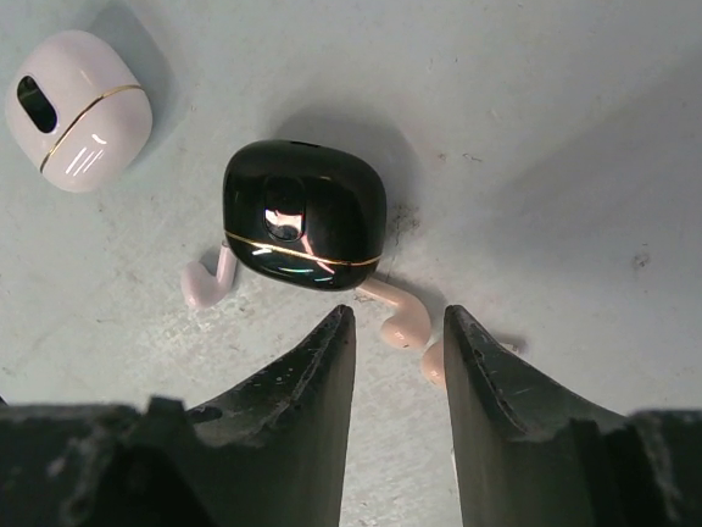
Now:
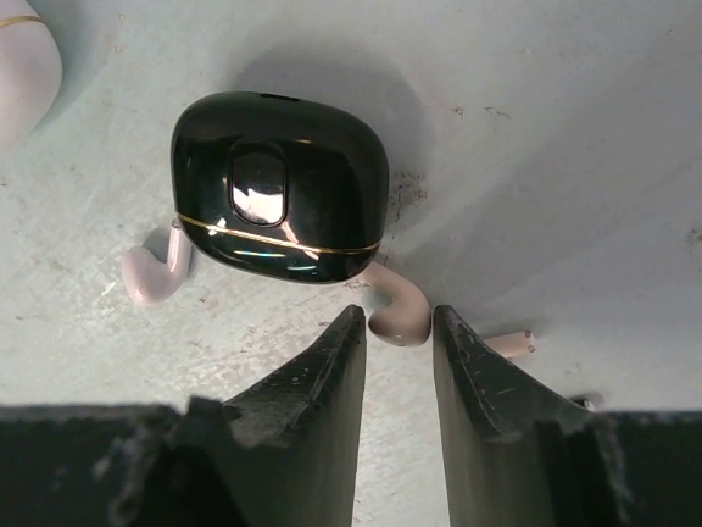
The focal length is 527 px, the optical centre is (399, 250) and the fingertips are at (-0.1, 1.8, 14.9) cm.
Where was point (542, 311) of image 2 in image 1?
[517, 327]
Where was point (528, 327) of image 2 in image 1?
[507, 340]
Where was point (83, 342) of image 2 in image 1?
[146, 343]
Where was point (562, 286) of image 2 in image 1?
[532, 304]
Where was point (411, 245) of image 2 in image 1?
[408, 266]
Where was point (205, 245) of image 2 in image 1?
[245, 258]
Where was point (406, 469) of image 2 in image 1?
[407, 473]
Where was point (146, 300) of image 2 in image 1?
[197, 305]
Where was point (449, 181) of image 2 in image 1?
[437, 213]
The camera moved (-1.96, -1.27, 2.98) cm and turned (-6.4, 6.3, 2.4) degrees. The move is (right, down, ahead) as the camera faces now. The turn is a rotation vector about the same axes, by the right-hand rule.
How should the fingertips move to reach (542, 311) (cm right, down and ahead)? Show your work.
In image 1: (517, 327)
Lens distortion: small
With the camera's turn undone = (517, 327) rotated by (6.4, -6.3, -2.4) degrees = (458, 263)
Parallax in x = 458 − 542 = -84 px
Pixels from centre = 458 − 399 = 59 px
Depth = (focal length × move right − pixels from centre × move ahead) ÷ parallax = (527 × (-1.96) − 59 × 2.98) ÷ (-84) = (-1032.92 − 175.82) ÷ (-84) = -1208.74 ÷ (-84) = 14.4 cm
Right of the camera = (x − centre x) × depth ÷ focal length = (542 − 399) × 14.4 ÷ 527 = 3.9 cm
Down from the camera = (y − centre y) × depth ÷ focal length = (311 − 250) × 14.4 ÷ 527 = 1.7 cm
Offset = (right, down, depth) − fingertips = (3.9, 1.7, 14.4) − (-0.1, 1.8, 14.9) = (4.0, -0.1, -0.5) cm
Between the fingers? maybe
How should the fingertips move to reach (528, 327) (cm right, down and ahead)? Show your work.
In image 1: (507, 340)
Lens distortion: small
With the camera's turn undone = (507, 340) rotated by (6.4, -6.3, -2.4) degrees = (449, 276)
Parallax in x = 449 − 528 = -79 px
Pixels from centre = 449 − 399 = 50 px
Depth = (focal length × move right − pixels from centre × move ahead) ÷ parallax = (527 × (-1.96) − 50 × 2.98) ÷ (-79) = (-1032.92 − 149) ÷ (-79) = -1181.92 ÷ (-79) = 15.0 cm
Right of the camera = (x − centre x) × depth ÷ focal length = (528 − 399) × 15.0 ÷ 527 = 3.7 cm
Down from the camera = (y − centre y) × depth ÷ focal length = (327 − 250) × 15.0 ÷ 527 = 2.2 cm
Offset = (right, down, depth) − fingertips = (3.7, 2.2, 15.0) − (-0.1, 1.8, 14.9) = (3.8, 0.4, 0.1) cm
Between the fingers? maybe
